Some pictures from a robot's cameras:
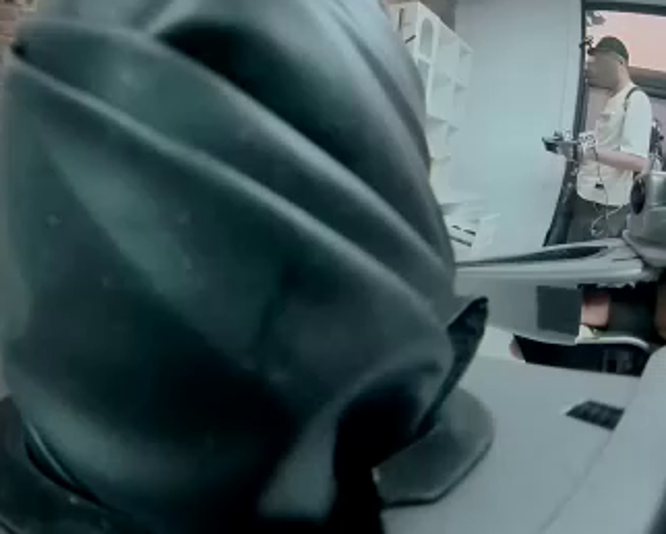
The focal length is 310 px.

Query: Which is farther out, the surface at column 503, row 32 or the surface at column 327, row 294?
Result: The surface at column 503, row 32
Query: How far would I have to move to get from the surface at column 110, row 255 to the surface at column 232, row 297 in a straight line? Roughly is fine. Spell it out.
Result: Three centimetres
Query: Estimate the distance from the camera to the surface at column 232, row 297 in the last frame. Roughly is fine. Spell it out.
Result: Seven centimetres
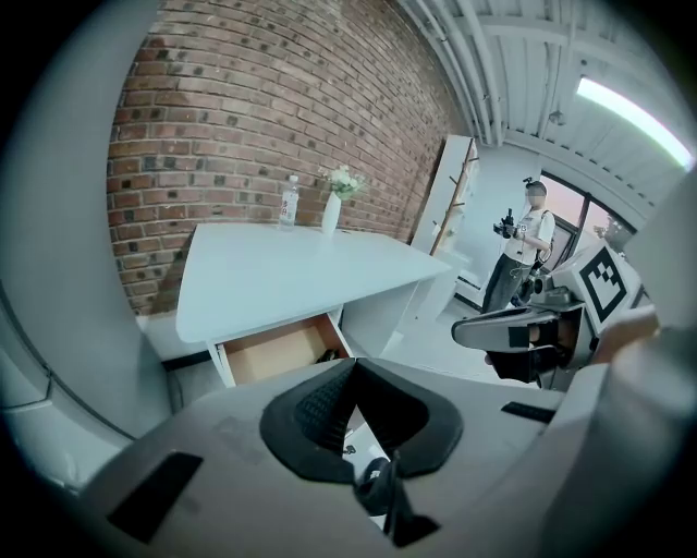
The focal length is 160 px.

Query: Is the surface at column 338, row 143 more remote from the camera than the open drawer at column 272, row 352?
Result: Yes
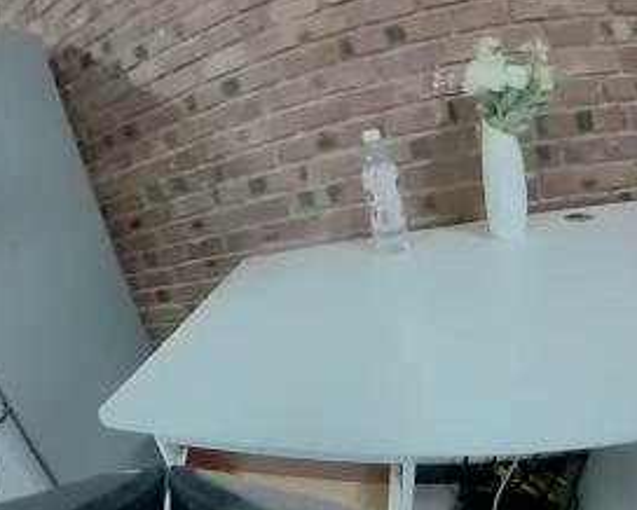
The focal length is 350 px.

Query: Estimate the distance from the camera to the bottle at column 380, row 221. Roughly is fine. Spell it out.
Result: Sixty-seven centimetres
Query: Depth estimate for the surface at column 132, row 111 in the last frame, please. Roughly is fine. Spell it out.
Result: Seventy-seven centimetres
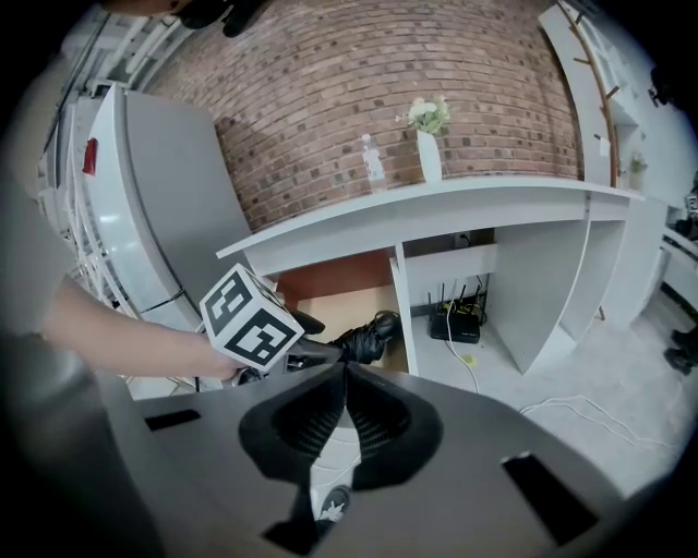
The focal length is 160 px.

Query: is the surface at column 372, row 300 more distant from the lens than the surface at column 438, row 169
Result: No
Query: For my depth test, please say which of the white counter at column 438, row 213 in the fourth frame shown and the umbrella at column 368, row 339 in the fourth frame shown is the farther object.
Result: The umbrella
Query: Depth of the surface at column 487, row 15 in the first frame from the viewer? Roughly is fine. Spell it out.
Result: Two hundred twenty centimetres
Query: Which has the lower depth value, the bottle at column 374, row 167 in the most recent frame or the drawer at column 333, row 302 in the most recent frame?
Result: The drawer
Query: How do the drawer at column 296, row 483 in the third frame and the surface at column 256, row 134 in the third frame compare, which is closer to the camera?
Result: The drawer at column 296, row 483 in the third frame
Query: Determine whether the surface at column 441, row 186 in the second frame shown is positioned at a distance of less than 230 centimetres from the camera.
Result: Yes
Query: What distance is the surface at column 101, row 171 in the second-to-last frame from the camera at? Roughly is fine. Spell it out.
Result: Eighty-two centimetres
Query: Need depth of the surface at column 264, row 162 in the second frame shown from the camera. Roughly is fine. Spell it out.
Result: Fifty-four centimetres
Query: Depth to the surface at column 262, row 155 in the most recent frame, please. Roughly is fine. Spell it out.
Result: Sixty-four centimetres
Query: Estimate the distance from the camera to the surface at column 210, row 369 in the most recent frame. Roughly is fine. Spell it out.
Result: Fourteen centimetres
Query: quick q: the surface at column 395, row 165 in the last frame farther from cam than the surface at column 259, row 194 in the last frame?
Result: No
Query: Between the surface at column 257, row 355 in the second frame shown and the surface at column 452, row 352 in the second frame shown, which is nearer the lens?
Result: The surface at column 257, row 355 in the second frame shown
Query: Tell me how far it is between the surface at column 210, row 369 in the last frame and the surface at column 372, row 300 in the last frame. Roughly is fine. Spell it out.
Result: Thirty-three centimetres
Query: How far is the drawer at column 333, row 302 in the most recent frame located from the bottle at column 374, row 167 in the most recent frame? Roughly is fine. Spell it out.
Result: Fifty centimetres
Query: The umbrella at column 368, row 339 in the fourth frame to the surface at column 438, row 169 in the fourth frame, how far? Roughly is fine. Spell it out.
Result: Sixty-two centimetres
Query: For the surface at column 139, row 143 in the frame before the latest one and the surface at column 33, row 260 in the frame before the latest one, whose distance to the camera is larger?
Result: The surface at column 139, row 143 in the frame before the latest one
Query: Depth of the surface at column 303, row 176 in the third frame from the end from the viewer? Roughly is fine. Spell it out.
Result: Sixty-eight centimetres
